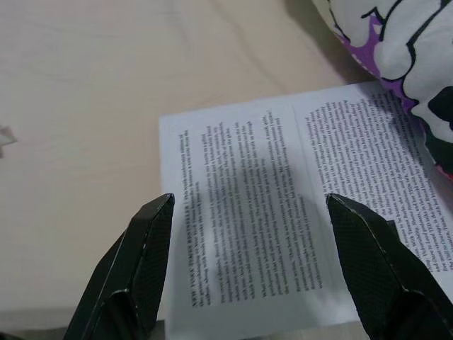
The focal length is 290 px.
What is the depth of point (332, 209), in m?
0.110
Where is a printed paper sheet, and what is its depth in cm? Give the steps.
Location: (283, 227)
Edge pixels: (283, 96), (319, 326)
Span in pixels = sqrt((319 - 283)^2 + (326 - 96)^2) = 233 px
Real span ≈ 13.6 cm
Depth = focal length * real span / span in pixels = 290 * 13.6 / 233 = 16.9 cm
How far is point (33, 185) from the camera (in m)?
0.197
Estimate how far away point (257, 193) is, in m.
0.169
